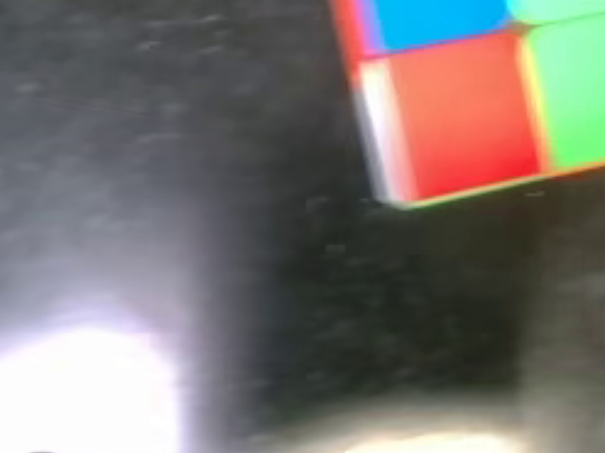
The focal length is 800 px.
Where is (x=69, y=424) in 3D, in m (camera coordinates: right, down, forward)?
(-0.048, 0.042, 0.182)

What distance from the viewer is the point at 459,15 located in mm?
127

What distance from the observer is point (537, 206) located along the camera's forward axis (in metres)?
0.176

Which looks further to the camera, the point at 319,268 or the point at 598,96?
the point at 319,268

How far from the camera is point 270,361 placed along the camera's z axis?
18.0 centimetres

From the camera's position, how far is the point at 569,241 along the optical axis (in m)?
0.176

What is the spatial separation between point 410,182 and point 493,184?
0.045 ft

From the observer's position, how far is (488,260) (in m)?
0.177

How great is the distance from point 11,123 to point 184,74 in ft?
0.120

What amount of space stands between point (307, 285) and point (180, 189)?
3.4 cm

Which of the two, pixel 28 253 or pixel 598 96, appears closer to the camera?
pixel 598 96

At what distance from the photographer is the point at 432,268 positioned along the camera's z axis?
17.8 centimetres

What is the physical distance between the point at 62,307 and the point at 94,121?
0.040 metres

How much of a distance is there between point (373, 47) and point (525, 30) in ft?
0.081

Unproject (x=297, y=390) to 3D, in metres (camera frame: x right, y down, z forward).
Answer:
(0.000, 0.036, 0.180)

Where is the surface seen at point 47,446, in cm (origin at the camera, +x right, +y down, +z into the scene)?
(-5.2, 4.7, 18.2)

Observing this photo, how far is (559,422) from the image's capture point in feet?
0.580

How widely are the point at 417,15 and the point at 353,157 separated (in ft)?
0.179

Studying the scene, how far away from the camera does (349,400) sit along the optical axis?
0.179 m

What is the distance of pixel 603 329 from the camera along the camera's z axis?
176 millimetres

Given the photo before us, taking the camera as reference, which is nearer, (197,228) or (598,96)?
(598,96)
